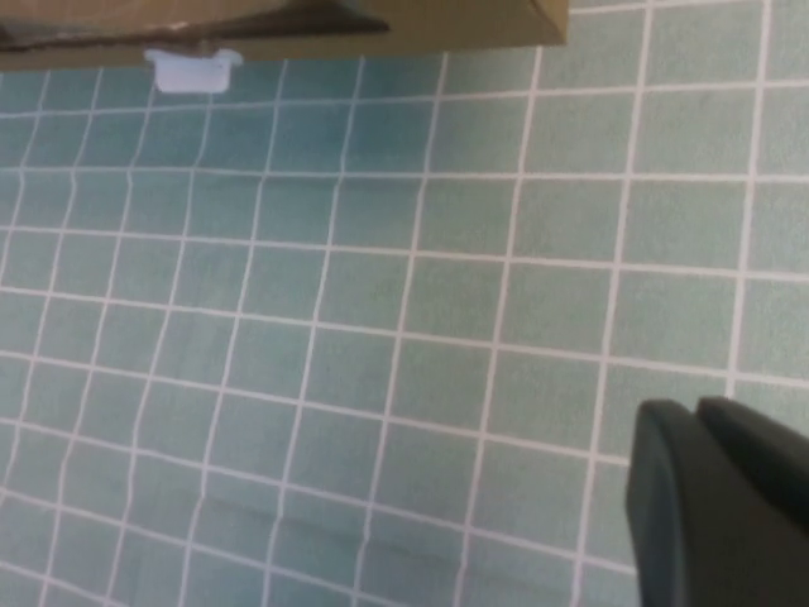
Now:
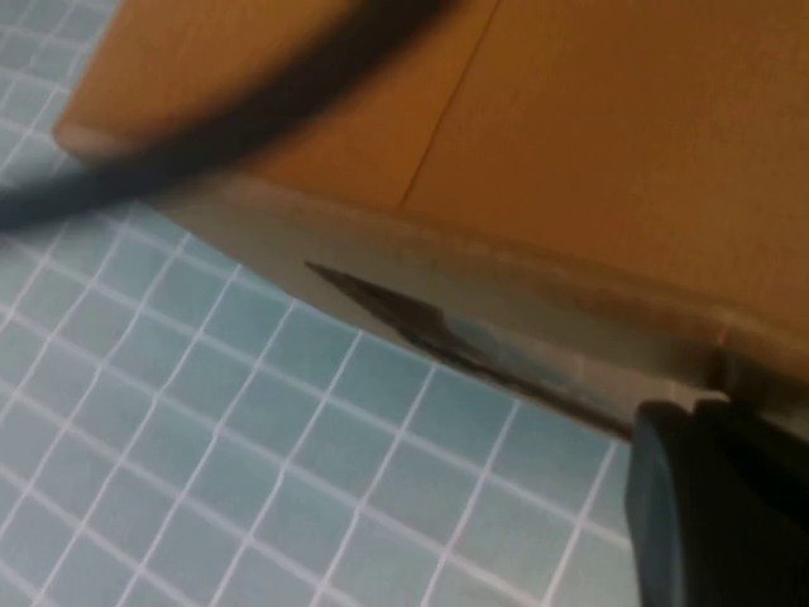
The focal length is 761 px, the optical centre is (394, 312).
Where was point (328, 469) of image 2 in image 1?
[101, 160]
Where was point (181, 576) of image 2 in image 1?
[18, 281]
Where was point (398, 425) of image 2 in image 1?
[143, 105]
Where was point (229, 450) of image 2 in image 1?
[29, 182]
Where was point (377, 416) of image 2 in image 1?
[127, 106]
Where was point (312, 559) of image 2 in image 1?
[106, 225]
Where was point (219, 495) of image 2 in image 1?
[30, 215]
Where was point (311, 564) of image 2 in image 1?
[106, 229]
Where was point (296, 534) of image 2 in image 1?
[90, 214]
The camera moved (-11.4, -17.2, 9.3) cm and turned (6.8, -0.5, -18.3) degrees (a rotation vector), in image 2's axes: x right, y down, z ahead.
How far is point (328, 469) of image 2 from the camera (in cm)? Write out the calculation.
Match in image 1: (101, 160)
Lens distortion: small
Without the rotation = (101, 160) rotated by (-6.8, 0.5, 18.3) degrees = (162, 170)
Parallax in y = 170 − 469 = -299 px
Pixels from centre = 170 − 312 = -142 px
Depth = (focal length × move down − pixels from centre × move ahead) / parallax = (761 × (-17.2) − (-142) × 9.3) / (-299) = (-13089.2 − (-1320.6)) / (-299) = -11768.6 / (-299) = 39.4 cm
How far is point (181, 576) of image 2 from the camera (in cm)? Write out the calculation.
Match in image 1: (18, 281)
Lens distortion: small
Without the rotation = (18, 281) rotated by (-6.8, 0.5, 18.3) degrees = (43, 255)
Parallax in y = 255 − 576 = -321 px
Pixels from centre = 255 − 312 = -57 px
Depth = (focal length × move down − pixels from centre × move ahead) / parallax = (761 × (-17.2) − (-57) × 9.3) / (-321) = (-13089.2 − (-530.1)) / (-321) = -12559.1 / (-321) = 39.1 cm
